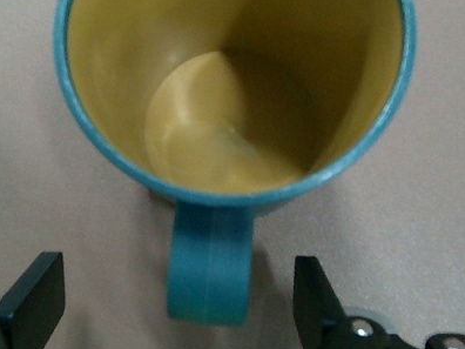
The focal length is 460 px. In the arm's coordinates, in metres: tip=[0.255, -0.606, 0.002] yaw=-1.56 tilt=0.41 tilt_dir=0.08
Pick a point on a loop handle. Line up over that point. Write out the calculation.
Loop handle: at (208, 267)
Where the gripper would land: (179, 285)
Gap right in the picture: about 0.013 m
Gap up in the picture: about 0.007 m
Picture right, in the arm's axes = (cos(yaw), sin(yaw)) = (cos(-1.56), sin(-1.56)) = (0.011, -1.000)
Picture up, in the arm's axes = (-sin(yaw), cos(yaw)) = (1.000, 0.011)
Move = gap right * picture right + gap up * picture up = 0.013 * (0.011, -1.000) + 0.007 * (1.000, 0.011) = (0.007, -0.013) m
Target = tip + move = (0.255, -0.606) + (0.007, -0.013) = (0.262, -0.619) m
Distance to move = sqrt(0.007^2 + (-0.013)^2) = 0.015 m
Lined up to begin with (within 0.02 m)? 0.015 < 0.02, so yes
